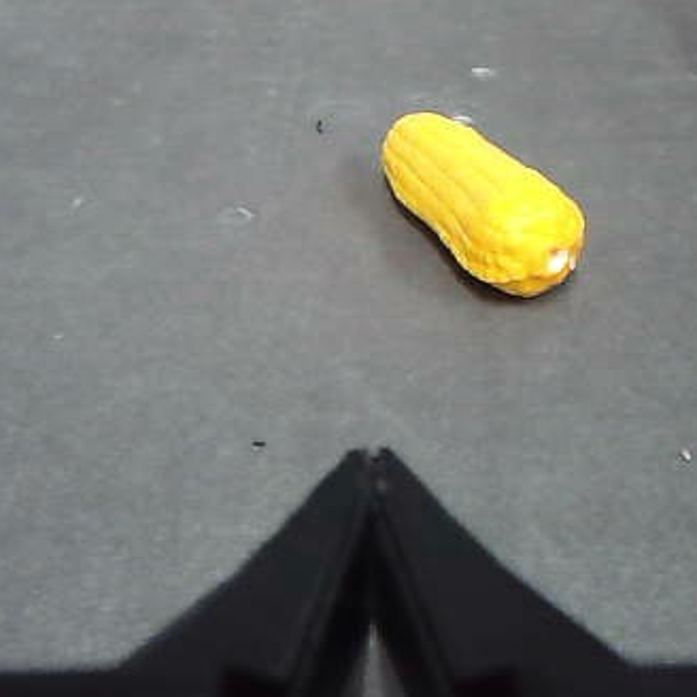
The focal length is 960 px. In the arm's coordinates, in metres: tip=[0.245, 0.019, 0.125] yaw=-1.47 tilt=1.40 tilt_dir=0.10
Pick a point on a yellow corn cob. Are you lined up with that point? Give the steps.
Yellow corn cob: pixel (481, 205)
Going straight down, the gripper lands: below the image
Gap right in the image ≈ 0.042 m
Gap up in the image ≈ 0.241 m
Image right, in the arm's axes = (cos(yaw), sin(yaw)) = (cos(-1.47), sin(-1.47)) = (0.101, -0.995)
Image up, in the arm's axes = (-sin(yaw), cos(yaw)) = (0.995, 0.101)
Move = gap right × image right + gap up × image up = 0.042 × (0.101, -0.995) + 0.241 × (0.995, 0.101) = (0.244, -0.017) m
Goal = tip + move = (0.245, 0.019) + (0.244, -0.017) = (0.489, 0.002) m
Length of the move = √(0.244² + (-0.017)²) = 0.245 m
Lined up (within 0.02 m)? 0.245 ≥ 0.02, so no
